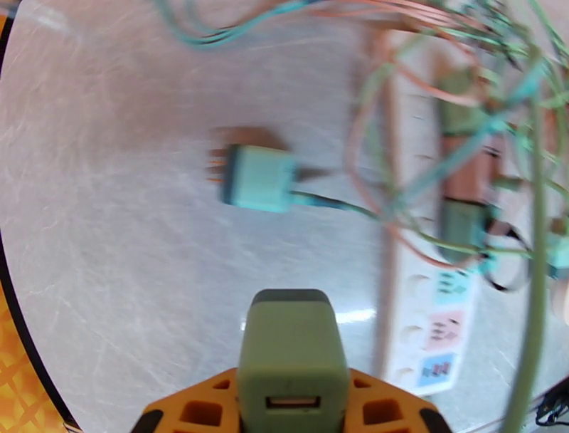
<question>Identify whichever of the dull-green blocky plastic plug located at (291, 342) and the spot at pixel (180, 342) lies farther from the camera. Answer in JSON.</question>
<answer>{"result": "spot at pixel (180, 342)"}</answer>
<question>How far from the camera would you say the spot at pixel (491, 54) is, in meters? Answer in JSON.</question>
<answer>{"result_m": 0.187}</answer>
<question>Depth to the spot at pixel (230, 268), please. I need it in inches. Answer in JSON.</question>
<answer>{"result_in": 9.2}</answer>
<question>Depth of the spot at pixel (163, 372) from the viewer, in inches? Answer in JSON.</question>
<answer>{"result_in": 10.2}</answer>
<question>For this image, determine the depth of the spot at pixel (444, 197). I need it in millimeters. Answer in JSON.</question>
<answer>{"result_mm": 183}</answer>
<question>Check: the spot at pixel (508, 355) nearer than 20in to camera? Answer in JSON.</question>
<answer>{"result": true}</answer>
